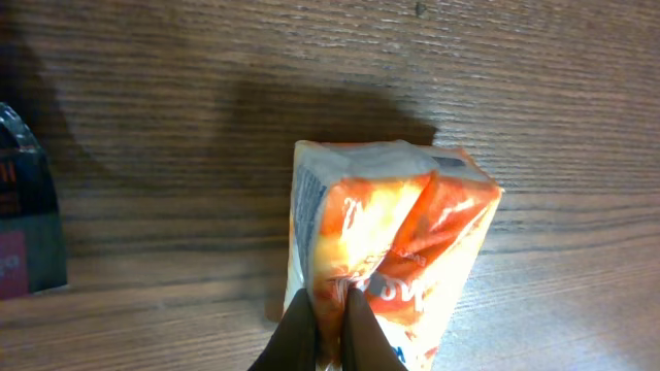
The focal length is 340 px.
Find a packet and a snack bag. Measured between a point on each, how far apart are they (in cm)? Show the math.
Packet: at (33, 254), depth ≈ 6.6 cm
Snack bag: at (395, 200), depth ≈ 7.4 cm
Gap across the image ≈ 7.4 cm
Depth gap = 7.4 − 6.6 = 0.8 cm
Total distance = √(gap across the image² + depth gap²) = √(7.4² + 0.8²) = 7.4 cm
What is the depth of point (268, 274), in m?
0.105
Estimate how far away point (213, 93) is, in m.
0.078
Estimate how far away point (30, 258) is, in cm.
6.6
